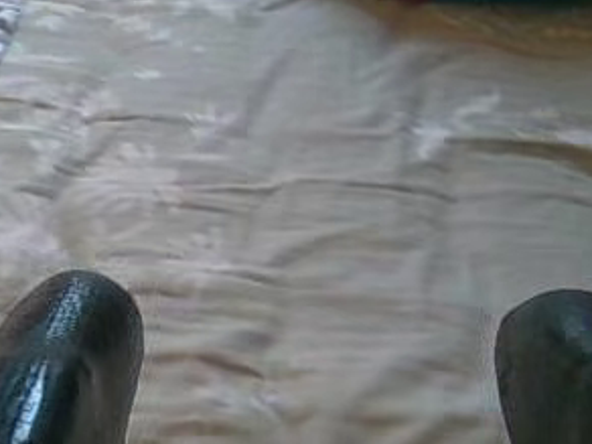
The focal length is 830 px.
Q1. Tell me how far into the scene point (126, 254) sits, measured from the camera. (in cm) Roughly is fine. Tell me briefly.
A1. Along the camera's viewing axis, point (126, 254) is 53 cm out.

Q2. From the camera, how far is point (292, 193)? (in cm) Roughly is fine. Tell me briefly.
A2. In camera coordinates, point (292, 193) has a depth of 61 cm.

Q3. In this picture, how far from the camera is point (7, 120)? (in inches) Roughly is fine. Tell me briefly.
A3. The z-distance from the camera to point (7, 120) is 25 in.

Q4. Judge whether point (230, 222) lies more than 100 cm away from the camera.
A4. no

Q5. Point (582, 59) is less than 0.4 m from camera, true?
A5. no

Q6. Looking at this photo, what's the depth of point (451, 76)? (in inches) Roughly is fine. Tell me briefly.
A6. The estimated depth of point (451, 76) from the camera is 31 in.

